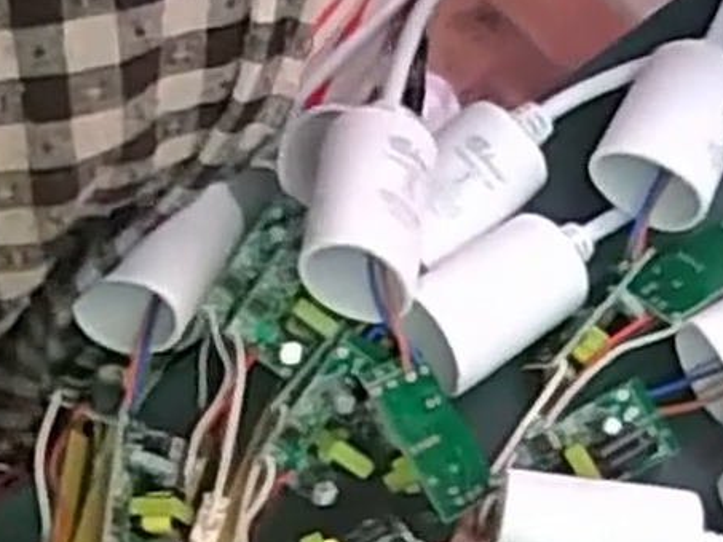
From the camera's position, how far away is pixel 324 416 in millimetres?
294

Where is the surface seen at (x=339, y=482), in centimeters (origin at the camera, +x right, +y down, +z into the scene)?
(-0.5, 4.9, 29.0)

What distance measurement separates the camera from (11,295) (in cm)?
26.1

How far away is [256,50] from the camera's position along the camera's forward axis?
0.24 meters

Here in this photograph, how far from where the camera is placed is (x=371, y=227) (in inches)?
10.98

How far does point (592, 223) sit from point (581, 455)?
0.213 ft

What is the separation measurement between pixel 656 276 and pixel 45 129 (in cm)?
15.9

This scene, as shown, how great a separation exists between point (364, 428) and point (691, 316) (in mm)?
83

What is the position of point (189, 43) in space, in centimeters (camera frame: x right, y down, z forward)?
(-3.2, -4.1, 23.6)

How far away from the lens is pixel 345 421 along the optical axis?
0.959 ft

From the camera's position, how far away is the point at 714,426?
0.31 metres

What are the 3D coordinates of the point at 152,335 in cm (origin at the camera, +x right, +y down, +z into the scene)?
(-5.0, 1.6, 30.0)

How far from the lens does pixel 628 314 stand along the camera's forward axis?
0.31m

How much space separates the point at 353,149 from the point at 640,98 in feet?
0.28

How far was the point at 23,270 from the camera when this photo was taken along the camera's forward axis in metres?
0.26

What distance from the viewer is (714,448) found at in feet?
1.03

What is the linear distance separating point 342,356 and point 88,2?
0.11 m

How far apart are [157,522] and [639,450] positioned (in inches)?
4.52
